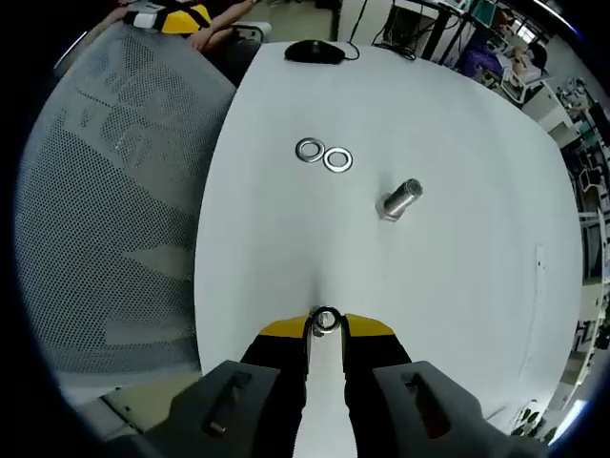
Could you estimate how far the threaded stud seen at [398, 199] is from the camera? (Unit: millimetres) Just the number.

177

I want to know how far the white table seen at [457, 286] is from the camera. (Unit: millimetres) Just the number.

204

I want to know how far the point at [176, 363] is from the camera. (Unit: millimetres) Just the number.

167

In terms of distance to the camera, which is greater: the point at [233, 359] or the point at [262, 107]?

point at [262, 107]

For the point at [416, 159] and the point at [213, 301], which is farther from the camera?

point at [416, 159]

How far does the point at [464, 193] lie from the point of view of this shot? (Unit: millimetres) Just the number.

231

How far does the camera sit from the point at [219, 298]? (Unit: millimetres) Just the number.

197

